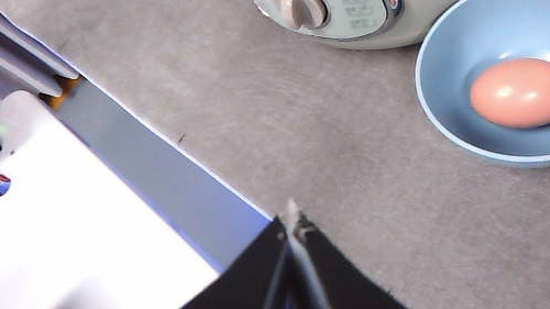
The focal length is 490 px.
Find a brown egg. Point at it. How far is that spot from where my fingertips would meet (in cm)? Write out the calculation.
Where the fingertips would meet: at (291, 225), depth: about 13.4 cm
Brown egg: at (524, 94), depth: about 29.4 cm
Forward = object depth - fingertip depth = 29.4 - 13.4 = 16.0 cm
Right of the fingertips: about 13.7 cm
Down from the fingertips: about -4.7 cm
Straight-line distance = sqrt(forward^2 + right^2 + down^2) = sqrt(16.0^2 + 13.7^2 + (-4.7)^2) = 21.6 cm
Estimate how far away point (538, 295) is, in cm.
27.9
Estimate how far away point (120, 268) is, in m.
0.395
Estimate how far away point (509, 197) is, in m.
0.307
